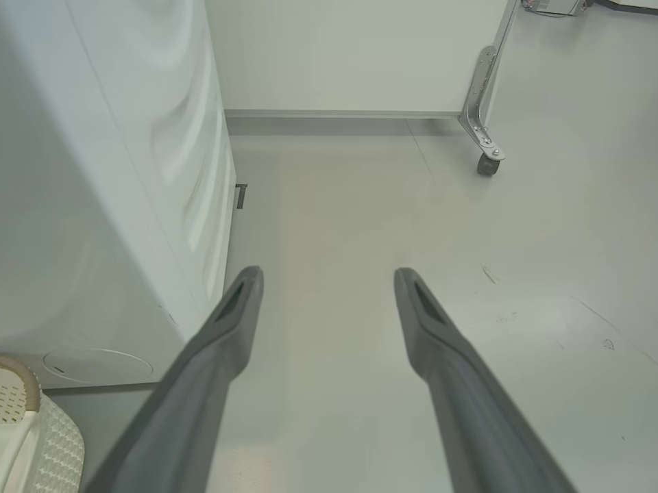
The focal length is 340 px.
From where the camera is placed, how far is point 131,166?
0.767ft

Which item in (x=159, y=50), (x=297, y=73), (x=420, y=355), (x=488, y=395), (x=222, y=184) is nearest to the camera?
(x=488, y=395)

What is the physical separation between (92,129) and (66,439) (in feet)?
1.033

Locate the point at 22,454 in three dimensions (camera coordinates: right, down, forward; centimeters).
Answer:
(-24.4, 16.5, 23.3)

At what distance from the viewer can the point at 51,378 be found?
0.351 metres

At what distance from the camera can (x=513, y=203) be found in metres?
0.733

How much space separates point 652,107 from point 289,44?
1294 mm

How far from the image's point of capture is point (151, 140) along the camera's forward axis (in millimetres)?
273

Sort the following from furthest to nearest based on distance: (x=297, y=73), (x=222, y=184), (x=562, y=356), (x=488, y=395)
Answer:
1. (x=297, y=73)
2. (x=222, y=184)
3. (x=562, y=356)
4. (x=488, y=395)

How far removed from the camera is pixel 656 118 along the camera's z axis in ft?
3.631

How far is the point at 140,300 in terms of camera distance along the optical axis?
0.904 ft

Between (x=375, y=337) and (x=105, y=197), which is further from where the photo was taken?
(x=375, y=337)

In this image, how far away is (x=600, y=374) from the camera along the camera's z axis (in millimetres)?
463

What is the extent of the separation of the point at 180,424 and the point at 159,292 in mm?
244

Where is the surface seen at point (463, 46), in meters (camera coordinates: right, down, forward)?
(0.290, -0.433, 0.753)

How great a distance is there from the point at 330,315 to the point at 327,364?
0.268 feet

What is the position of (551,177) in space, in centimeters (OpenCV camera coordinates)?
(52.6, -16.3, 81.3)

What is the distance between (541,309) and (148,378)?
0.587 m

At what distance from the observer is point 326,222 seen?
2.182 feet

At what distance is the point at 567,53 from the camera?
5.174 ft

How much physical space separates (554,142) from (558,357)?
0.700 metres

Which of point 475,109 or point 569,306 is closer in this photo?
point 569,306

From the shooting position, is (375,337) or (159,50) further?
(375,337)
